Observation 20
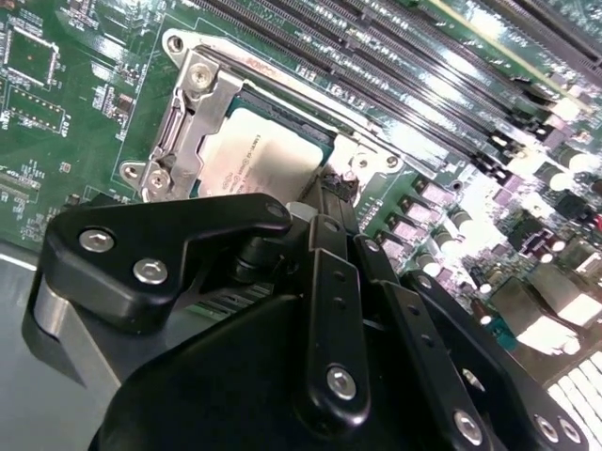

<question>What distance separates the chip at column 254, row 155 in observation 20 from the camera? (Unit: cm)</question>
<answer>approx. 14.6 cm</answer>
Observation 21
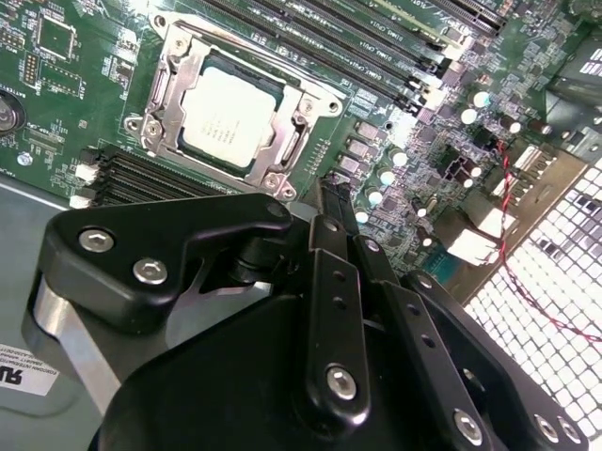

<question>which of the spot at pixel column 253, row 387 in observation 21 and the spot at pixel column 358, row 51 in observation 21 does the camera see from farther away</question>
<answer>the spot at pixel column 358, row 51 in observation 21</answer>
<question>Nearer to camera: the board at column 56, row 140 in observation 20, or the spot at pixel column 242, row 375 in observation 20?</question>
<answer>the spot at pixel column 242, row 375 in observation 20</answer>
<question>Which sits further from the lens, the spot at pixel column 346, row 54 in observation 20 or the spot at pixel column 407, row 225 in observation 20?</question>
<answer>the spot at pixel column 407, row 225 in observation 20</answer>
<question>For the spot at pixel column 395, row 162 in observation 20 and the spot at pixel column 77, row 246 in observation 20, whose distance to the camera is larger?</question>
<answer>the spot at pixel column 395, row 162 in observation 20</answer>
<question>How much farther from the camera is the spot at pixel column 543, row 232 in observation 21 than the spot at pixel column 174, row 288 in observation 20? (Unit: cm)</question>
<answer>11.3 cm</answer>
